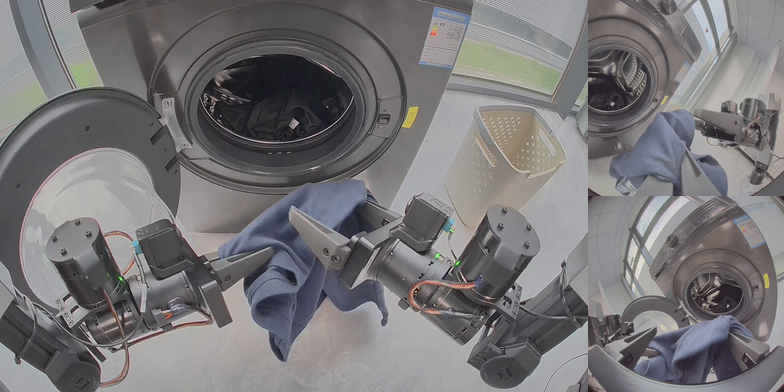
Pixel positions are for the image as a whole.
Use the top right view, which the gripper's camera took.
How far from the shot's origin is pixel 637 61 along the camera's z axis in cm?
48.4

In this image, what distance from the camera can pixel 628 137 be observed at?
0.360 meters

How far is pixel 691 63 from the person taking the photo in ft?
1.411

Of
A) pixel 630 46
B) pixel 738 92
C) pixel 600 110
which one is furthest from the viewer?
pixel 738 92

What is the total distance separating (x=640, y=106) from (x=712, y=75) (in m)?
2.122

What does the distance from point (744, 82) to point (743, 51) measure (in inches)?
39.28

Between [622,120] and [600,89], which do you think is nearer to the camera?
[622,120]

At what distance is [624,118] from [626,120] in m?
0.013

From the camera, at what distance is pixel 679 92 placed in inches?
80.80

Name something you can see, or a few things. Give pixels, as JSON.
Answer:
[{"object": "blue cloth", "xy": [662, 143]}]

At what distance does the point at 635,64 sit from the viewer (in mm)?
486

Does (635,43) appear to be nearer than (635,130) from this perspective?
Yes

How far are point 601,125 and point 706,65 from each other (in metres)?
2.237

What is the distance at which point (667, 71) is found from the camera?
0.349 metres

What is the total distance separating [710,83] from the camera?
2.284m

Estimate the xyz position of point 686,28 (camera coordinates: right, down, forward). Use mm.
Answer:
(9, -278, 278)

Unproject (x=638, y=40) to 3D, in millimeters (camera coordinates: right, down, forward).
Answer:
(-136, -180, 196)

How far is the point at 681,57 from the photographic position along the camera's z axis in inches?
13.89
